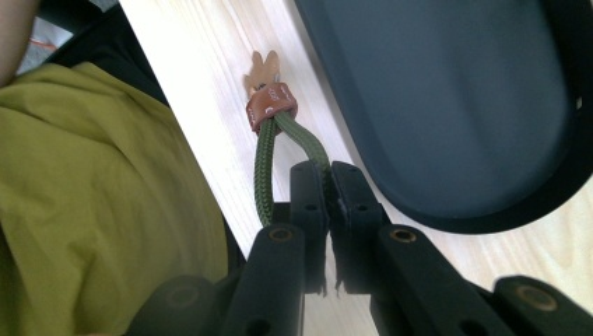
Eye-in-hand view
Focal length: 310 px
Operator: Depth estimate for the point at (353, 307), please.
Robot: 27.5 cm
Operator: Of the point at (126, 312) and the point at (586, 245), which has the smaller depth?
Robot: the point at (586, 245)
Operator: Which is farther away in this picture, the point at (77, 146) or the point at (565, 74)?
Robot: the point at (77, 146)
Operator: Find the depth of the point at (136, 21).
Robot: 24.7 cm
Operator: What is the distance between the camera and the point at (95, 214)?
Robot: 28.8 cm
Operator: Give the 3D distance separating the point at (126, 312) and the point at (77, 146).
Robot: 18.1 cm
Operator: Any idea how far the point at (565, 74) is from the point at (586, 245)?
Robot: 13.0 cm
